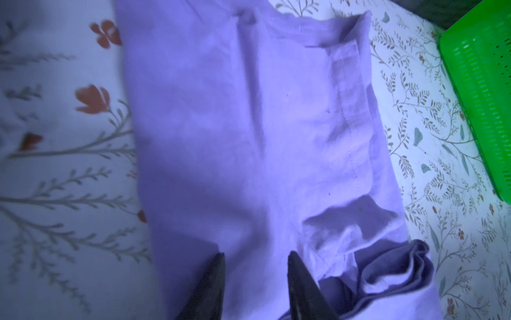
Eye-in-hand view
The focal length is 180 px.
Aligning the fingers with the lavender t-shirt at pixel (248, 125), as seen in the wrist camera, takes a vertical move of 0.05 m up.
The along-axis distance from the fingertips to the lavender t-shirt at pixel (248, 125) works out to 0.06 m.
